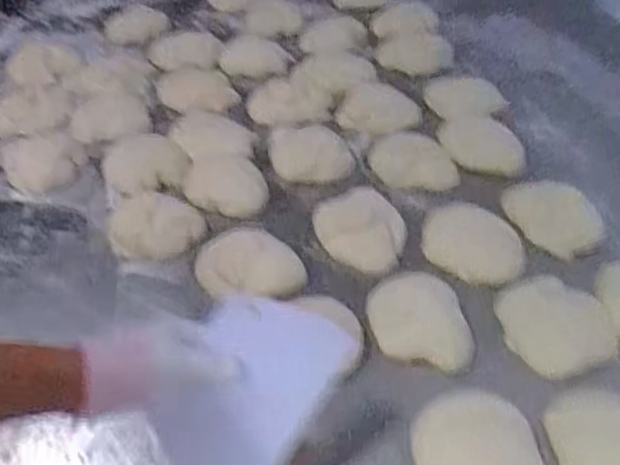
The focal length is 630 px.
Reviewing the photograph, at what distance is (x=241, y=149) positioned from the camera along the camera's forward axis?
1.011 meters

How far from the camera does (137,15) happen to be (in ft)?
4.733

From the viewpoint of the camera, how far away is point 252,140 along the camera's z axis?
102.1 centimetres

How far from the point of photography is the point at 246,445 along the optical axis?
0.571 meters

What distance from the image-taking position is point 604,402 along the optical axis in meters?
0.574

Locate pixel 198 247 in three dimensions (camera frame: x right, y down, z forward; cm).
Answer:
(-14.6, 1.9, 84.8)

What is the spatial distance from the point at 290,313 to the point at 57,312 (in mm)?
380

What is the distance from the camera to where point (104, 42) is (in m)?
1.335

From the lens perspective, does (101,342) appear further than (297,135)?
No

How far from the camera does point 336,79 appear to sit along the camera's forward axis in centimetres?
112.2

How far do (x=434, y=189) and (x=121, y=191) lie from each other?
1.495 ft

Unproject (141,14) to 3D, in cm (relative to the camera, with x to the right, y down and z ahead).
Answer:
(-37.4, -48.9, 145.0)

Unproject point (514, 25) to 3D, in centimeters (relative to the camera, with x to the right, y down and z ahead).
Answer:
(34.5, -34.9, 104.3)

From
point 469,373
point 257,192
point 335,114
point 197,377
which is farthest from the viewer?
point 335,114

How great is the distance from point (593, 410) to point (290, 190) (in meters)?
0.502

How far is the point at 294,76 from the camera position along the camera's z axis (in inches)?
44.55

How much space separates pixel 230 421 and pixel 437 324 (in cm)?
26.4

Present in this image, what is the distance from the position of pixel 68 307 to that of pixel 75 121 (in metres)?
0.401

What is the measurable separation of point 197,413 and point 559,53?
2.759 feet

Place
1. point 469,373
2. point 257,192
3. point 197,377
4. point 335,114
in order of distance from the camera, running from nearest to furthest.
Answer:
point 197,377 → point 469,373 → point 257,192 → point 335,114

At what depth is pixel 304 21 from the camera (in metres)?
1.298

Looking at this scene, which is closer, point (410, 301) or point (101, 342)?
point (101, 342)
